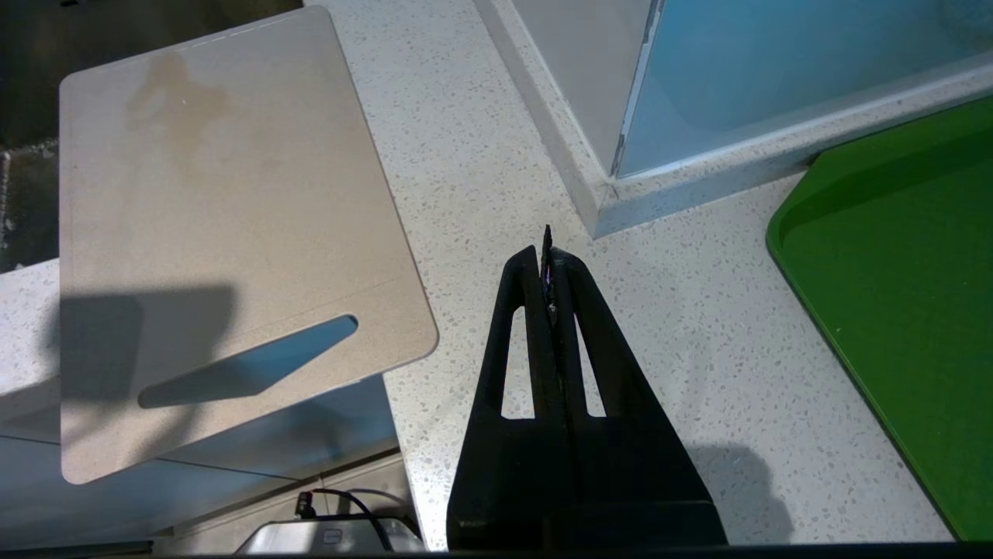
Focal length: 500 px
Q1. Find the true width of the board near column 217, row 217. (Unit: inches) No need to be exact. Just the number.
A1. 10

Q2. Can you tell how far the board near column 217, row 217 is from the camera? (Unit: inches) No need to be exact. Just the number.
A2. 15

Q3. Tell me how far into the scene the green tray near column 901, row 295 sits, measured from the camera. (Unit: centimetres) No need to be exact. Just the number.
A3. 34

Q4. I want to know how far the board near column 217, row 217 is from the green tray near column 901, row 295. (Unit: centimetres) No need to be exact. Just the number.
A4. 50

